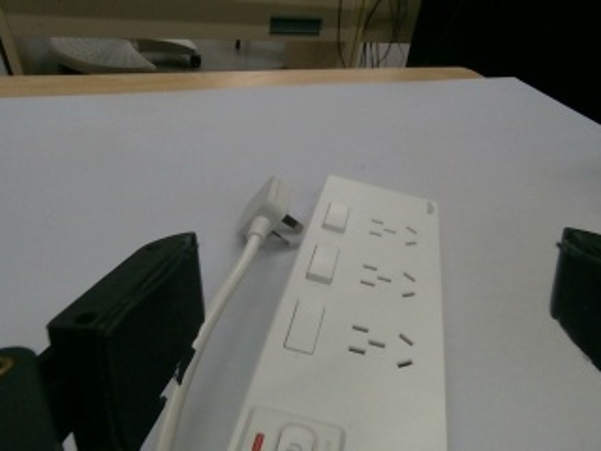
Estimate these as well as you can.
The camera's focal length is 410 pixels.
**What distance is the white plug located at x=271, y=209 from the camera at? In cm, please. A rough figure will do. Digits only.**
25

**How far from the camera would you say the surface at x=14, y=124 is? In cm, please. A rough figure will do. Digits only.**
34

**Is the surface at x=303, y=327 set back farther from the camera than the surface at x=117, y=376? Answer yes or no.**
Yes

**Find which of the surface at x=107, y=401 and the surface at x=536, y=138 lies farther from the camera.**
surface at x=536, y=138

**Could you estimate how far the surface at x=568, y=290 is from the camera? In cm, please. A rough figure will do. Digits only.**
8

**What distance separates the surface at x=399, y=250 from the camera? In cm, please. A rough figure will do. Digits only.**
25

